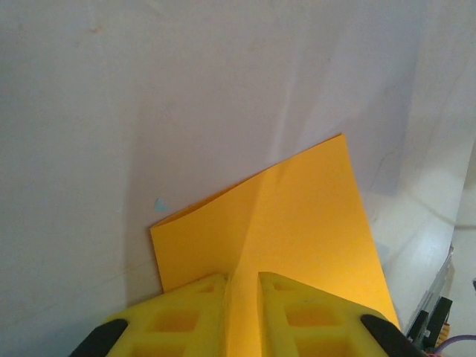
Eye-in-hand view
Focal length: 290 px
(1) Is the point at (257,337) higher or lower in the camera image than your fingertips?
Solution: Lower
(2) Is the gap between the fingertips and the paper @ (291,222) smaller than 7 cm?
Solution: Yes
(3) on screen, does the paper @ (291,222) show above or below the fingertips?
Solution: Above
